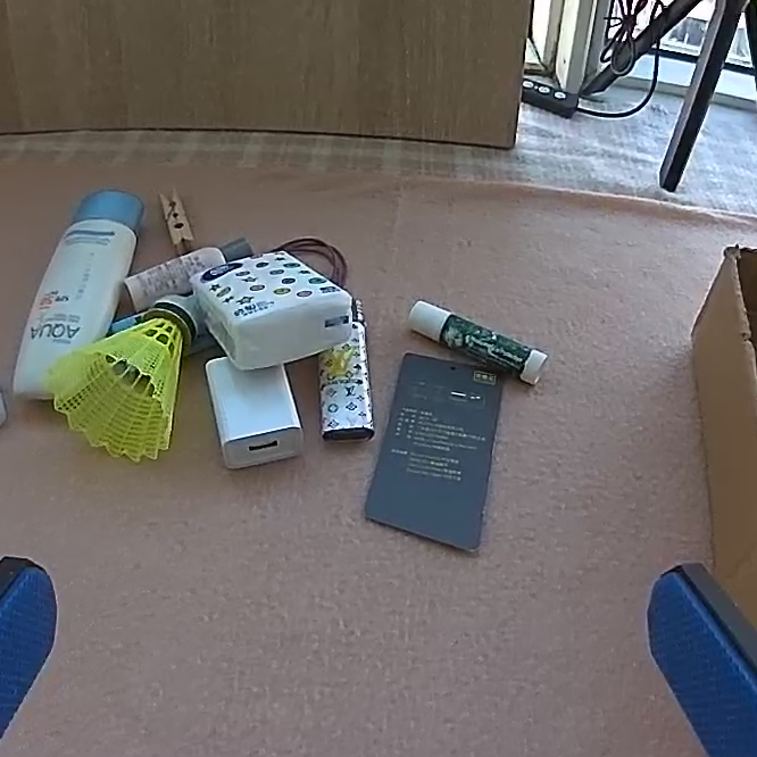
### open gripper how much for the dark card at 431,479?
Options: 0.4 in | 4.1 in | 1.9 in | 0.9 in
1.9 in

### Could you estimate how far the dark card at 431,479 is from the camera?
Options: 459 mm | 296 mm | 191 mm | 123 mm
296 mm

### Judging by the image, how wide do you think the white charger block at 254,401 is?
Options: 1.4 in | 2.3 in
1.4 in

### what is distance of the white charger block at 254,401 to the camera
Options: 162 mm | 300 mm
300 mm

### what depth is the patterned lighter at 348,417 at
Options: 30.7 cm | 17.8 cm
30.7 cm

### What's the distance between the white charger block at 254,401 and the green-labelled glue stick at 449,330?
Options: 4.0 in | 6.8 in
4.0 in

